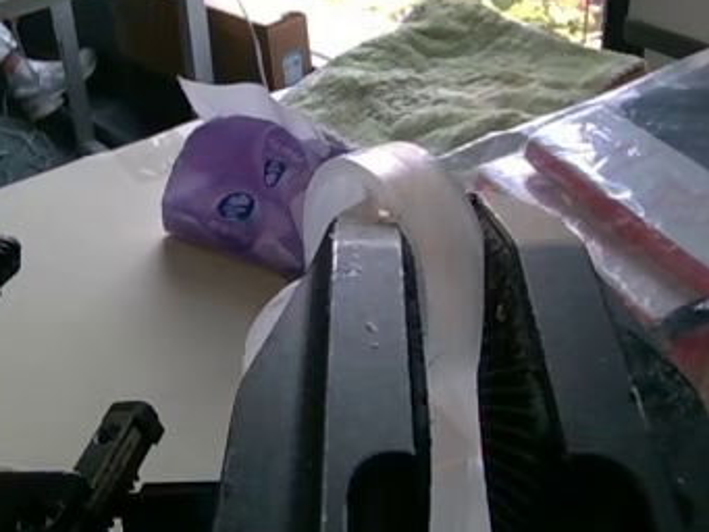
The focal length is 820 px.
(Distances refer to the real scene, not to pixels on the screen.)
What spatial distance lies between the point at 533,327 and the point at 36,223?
56.5 centimetres

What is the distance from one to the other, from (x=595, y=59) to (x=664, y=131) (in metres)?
0.253

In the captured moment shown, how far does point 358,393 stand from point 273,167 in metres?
0.440

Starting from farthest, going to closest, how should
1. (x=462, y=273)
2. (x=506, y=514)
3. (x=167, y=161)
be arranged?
(x=167, y=161) → (x=462, y=273) → (x=506, y=514)

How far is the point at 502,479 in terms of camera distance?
0.073m

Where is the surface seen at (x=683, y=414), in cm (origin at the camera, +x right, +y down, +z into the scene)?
(2.6, 1.2, 6.6)

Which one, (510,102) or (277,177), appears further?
(510,102)

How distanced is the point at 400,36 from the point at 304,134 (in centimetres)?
29.6

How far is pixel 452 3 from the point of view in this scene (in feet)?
2.544

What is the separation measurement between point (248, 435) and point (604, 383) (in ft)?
0.093

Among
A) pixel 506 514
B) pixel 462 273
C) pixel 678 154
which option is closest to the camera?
pixel 506 514

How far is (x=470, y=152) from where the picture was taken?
523 millimetres

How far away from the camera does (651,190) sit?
0.451 meters

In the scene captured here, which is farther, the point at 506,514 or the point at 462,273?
the point at 462,273

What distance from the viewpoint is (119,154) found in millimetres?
656

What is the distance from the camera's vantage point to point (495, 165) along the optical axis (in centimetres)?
51.6

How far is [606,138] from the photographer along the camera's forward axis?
489 mm

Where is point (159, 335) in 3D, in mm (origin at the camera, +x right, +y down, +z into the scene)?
(-113, 40, 480)

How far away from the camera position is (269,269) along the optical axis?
1.686 feet

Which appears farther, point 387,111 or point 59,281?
point 387,111

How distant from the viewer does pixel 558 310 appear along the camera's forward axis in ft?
0.240

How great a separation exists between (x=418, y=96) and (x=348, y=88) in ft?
0.207

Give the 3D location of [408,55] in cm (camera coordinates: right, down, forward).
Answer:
(4.9, -19.1, 73.1)
